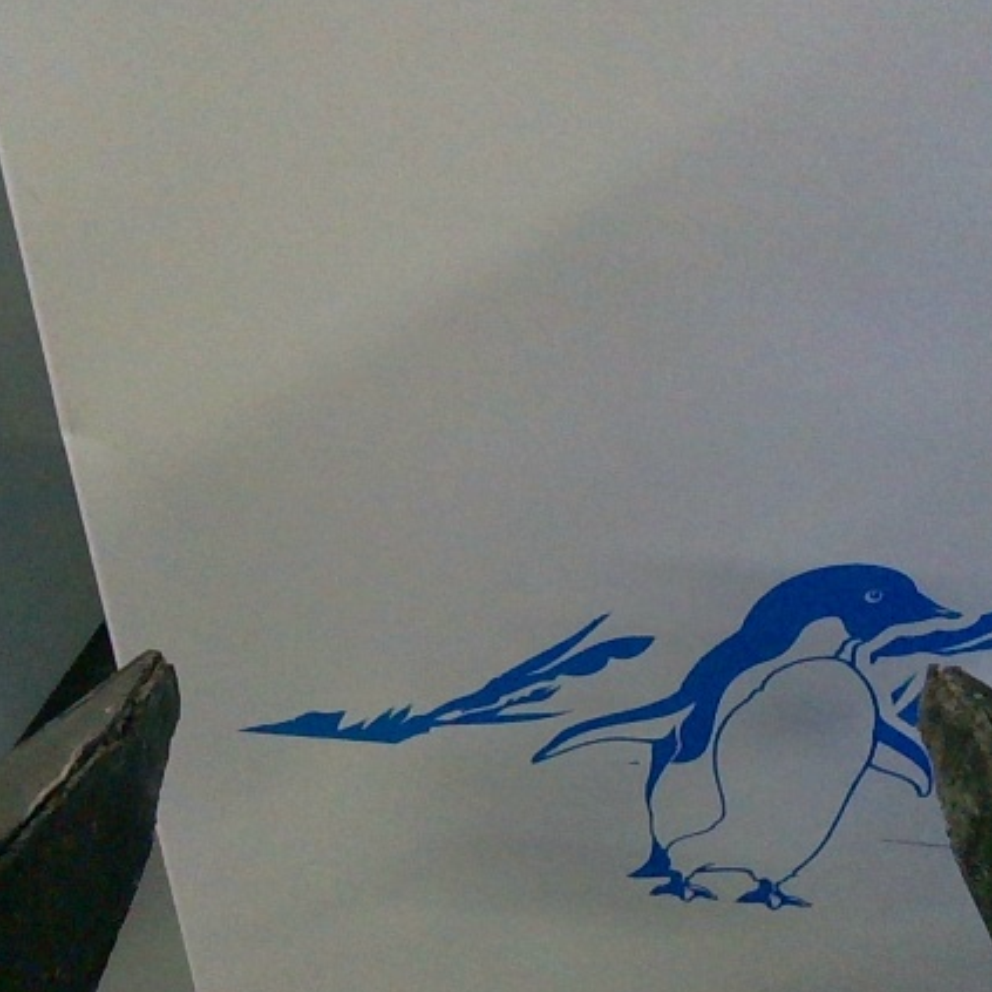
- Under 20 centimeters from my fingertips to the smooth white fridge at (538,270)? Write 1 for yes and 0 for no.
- 1
